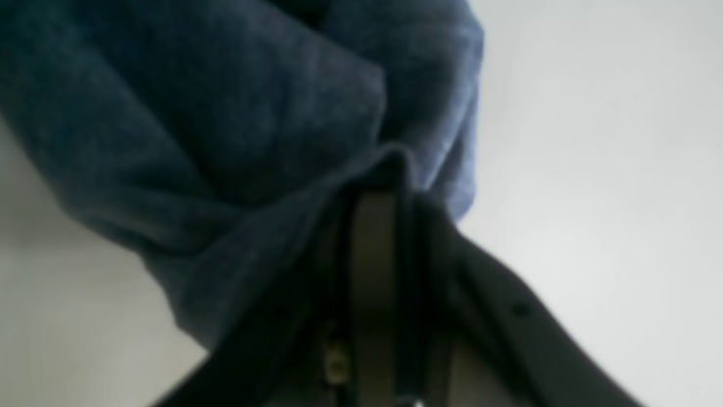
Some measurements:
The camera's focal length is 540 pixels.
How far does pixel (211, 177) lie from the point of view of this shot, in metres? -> Roughly 0.137 m.
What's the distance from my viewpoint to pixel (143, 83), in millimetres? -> Roughly 137 mm.
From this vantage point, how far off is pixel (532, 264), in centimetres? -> Roughly 18.0 cm.
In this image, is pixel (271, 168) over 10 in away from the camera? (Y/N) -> N.
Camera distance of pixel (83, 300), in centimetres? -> Roughly 15.8 cm.
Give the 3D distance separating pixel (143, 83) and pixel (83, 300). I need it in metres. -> Roughly 0.066 m.
